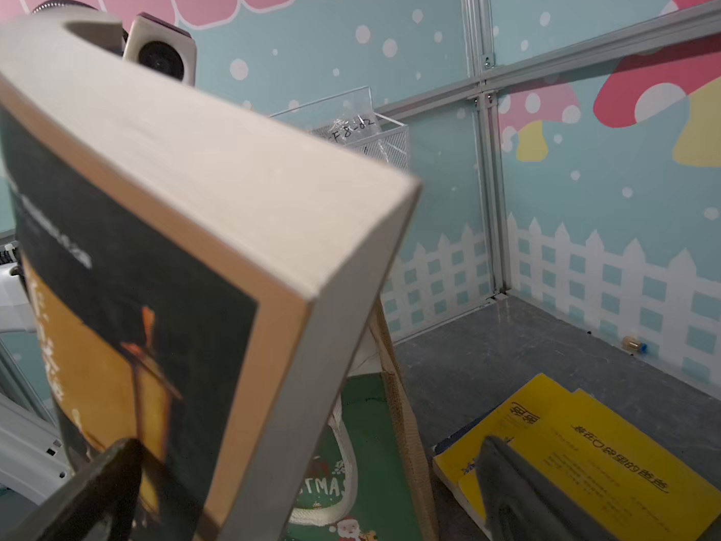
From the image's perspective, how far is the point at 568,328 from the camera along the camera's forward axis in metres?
0.68

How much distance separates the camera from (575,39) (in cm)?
55.5

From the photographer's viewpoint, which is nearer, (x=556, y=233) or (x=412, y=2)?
(x=412, y=2)

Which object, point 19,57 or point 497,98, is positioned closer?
point 19,57

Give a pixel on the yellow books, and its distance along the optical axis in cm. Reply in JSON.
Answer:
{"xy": [599, 464], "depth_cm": 41.3}

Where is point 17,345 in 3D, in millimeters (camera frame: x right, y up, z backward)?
(-630, -128, -545)

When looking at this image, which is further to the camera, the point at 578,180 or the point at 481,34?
the point at 481,34

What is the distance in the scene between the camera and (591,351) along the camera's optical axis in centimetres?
61.7

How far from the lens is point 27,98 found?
2.13 inches

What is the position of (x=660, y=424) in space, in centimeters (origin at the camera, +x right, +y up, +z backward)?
(36.4, -17.8, -48.8)

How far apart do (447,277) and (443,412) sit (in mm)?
342

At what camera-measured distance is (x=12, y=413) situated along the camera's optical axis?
0.32 metres

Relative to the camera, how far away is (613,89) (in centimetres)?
53.9

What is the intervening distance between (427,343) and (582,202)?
1.143 ft

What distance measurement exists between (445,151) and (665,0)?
0.35 meters

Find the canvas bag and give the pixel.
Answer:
[359, 476]

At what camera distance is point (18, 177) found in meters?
0.07

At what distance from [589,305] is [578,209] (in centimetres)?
16.7

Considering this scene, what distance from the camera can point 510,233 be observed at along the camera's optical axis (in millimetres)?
817

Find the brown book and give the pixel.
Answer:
(253, 237)
